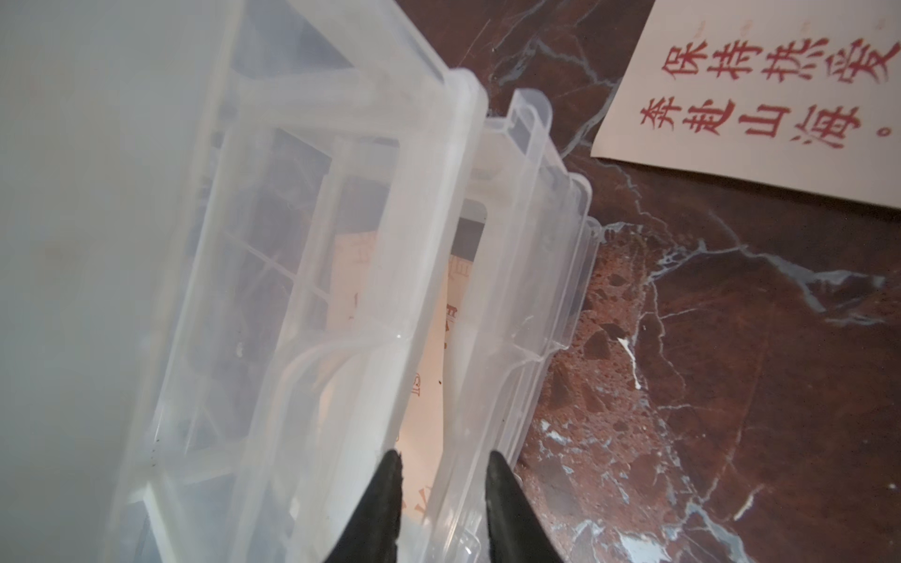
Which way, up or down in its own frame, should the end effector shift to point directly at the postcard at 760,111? Up.
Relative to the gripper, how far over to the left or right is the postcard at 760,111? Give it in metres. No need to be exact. Right: 0.16 m.
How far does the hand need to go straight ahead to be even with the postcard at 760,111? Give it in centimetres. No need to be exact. 12 cm.
